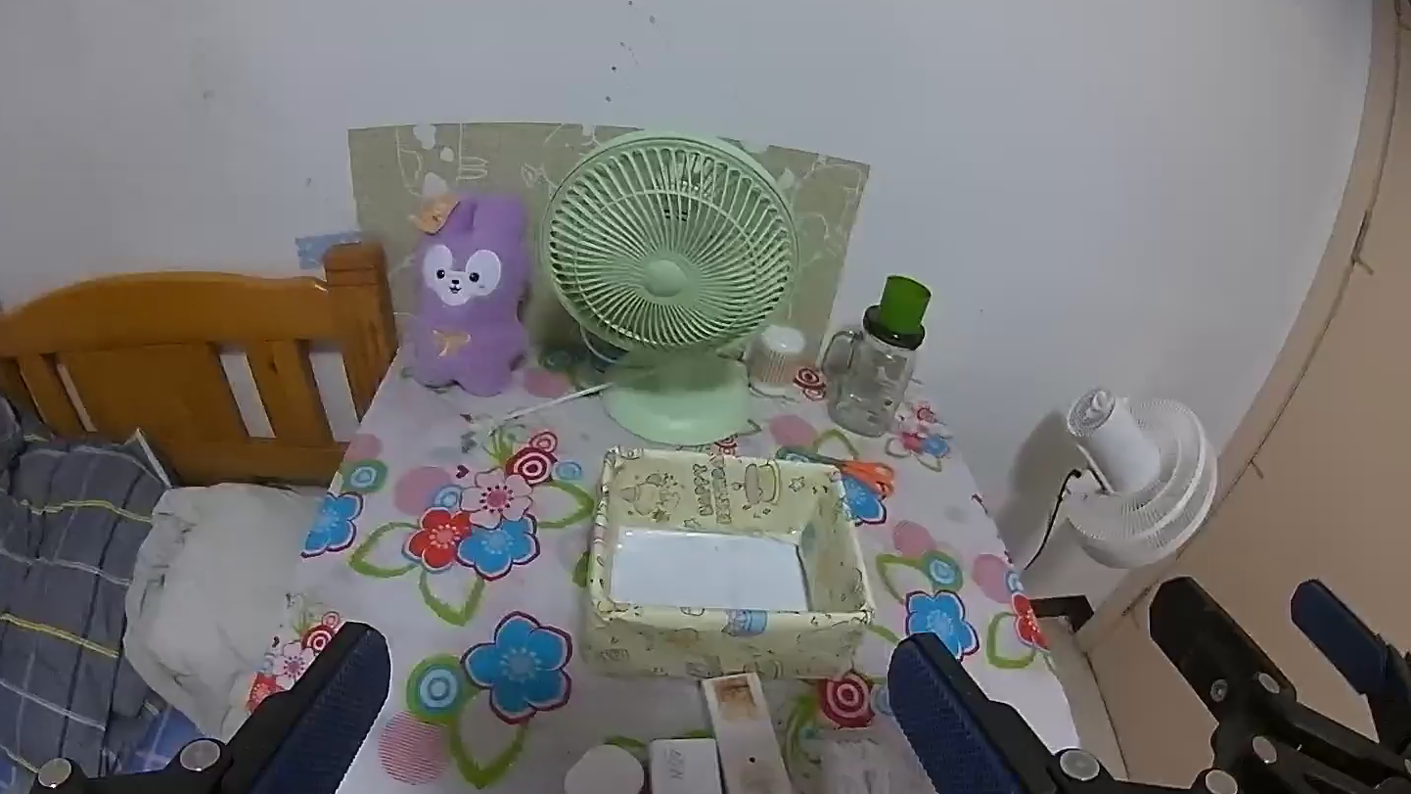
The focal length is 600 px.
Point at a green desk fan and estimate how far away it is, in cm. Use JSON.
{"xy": [668, 241], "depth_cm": 44.3}
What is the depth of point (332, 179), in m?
0.591
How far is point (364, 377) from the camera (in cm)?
73.4
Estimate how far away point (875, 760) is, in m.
0.382
